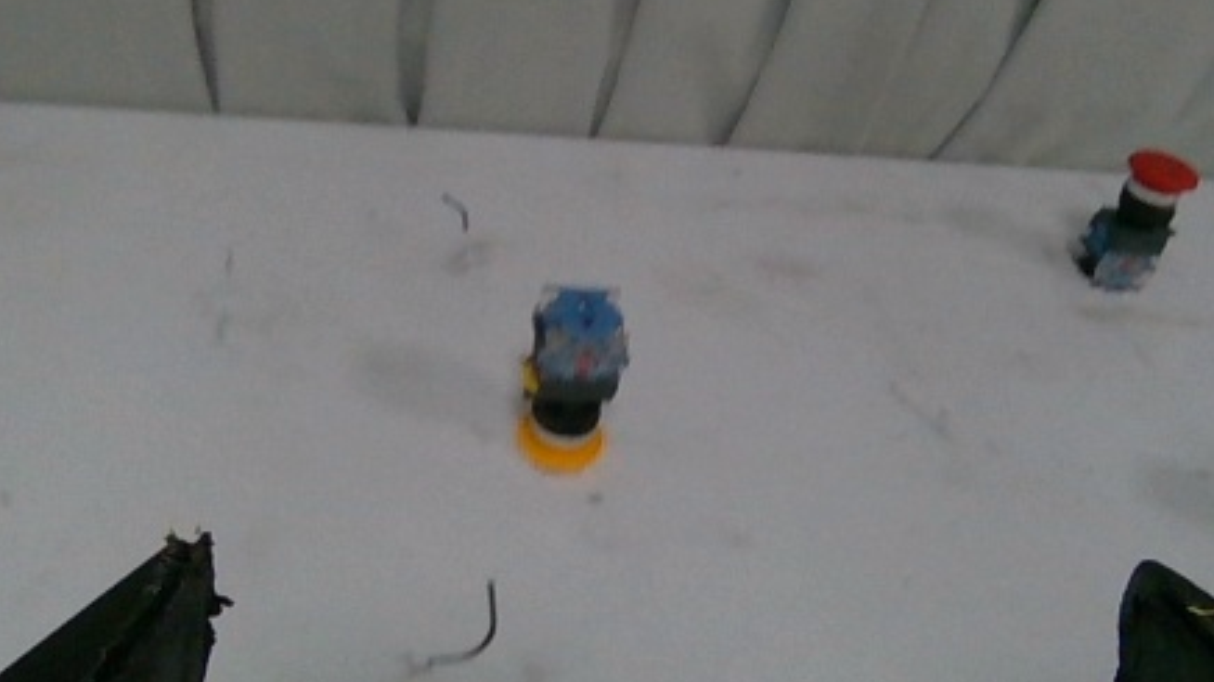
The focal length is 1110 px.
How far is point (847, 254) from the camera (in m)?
0.64
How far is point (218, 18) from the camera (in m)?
0.60
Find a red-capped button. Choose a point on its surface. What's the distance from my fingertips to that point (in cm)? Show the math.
Where the fingertips would meet: at (649, 550), depth ~ 10.2 cm
Red-capped button: at (1154, 168), depth ~ 60.7 cm
Ahead = object depth - fingertip depth = 60.7 - 10.2 = 50.5 cm
Right of the fingertips ~ 32.3 cm
Down from the fingertips ~ -10.3 cm
Straight-line distance = sqrt(ahead**2 + right**2 + down**2) = sqrt(50.5**2 + 32.3**2 + (-10.3)**2) = 60.8 cm
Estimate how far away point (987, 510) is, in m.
0.49
